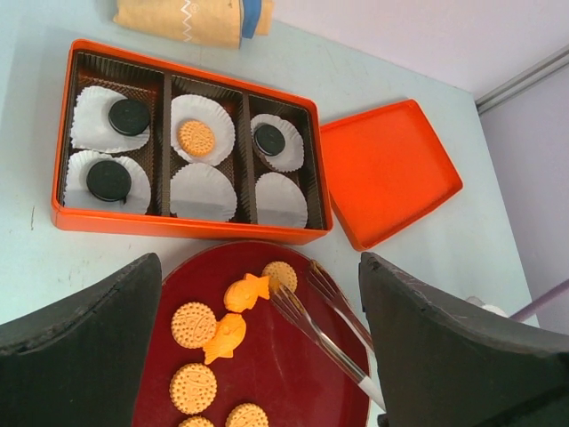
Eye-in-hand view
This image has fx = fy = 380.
**Question:** If a curtain were drawn across the photo starting from the left edge, would the tan cookie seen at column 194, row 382 be hidden before the centre is?
**Answer:** Yes

**Question:** To set a cup down right next to the tan cookie, which side of the image should it go on, right or left?
**Answer:** Left

